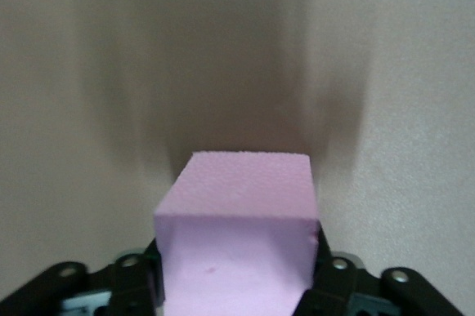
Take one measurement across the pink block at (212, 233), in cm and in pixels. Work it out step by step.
Actual size ≈ 6.0 cm
Opposite edges: (156, 233), (316, 233)
Apparent size = 316 - 156 = 160 px
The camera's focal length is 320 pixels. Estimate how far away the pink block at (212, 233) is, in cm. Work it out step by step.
Distance = focal length × actual size / apparent size = 320 × 6.0 / 160 = 12.0 cm
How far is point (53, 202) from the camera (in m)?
0.200
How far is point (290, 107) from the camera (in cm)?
15.7
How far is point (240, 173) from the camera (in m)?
0.148
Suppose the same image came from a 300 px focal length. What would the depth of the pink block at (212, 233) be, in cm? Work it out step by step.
Distance = focal length × actual size / apparent size = 300 × 6.0 / 160 = 11.2 cm
